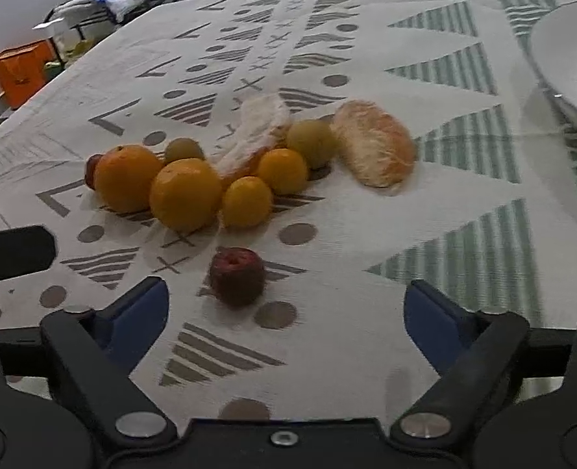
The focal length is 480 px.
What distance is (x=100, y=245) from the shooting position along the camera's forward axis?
0.260m

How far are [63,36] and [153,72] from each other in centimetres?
180.7

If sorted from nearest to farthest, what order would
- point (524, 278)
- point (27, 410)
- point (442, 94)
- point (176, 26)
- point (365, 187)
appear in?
point (27, 410) < point (524, 278) < point (365, 187) < point (442, 94) < point (176, 26)

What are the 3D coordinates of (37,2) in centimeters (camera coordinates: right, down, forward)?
(-126.0, -110.9, 196.9)

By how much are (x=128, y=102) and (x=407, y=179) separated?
24.2 centimetres

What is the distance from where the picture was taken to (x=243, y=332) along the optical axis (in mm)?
198

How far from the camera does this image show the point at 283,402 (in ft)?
0.562

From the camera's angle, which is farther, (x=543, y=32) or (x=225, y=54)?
(x=225, y=54)

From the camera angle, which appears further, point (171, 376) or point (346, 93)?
point (346, 93)

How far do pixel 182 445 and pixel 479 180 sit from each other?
207 mm

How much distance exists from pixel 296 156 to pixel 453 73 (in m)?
0.139

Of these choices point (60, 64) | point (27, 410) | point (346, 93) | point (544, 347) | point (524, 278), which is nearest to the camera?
point (27, 410)

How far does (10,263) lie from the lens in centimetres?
16.5

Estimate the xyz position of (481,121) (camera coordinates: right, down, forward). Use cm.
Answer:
(11.1, -6.2, 25.6)

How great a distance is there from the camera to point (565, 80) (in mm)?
237

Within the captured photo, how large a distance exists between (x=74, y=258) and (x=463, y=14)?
1.137ft

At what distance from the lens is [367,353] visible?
0.178 metres

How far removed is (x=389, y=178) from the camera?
0.236 metres

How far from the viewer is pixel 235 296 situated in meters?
0.204

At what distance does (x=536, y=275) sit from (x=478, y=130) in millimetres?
102

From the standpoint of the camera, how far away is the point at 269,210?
0.787 ft

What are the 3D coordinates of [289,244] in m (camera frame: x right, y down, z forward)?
(0.000, 0.005, 0.229)

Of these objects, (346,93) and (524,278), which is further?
(346,93)
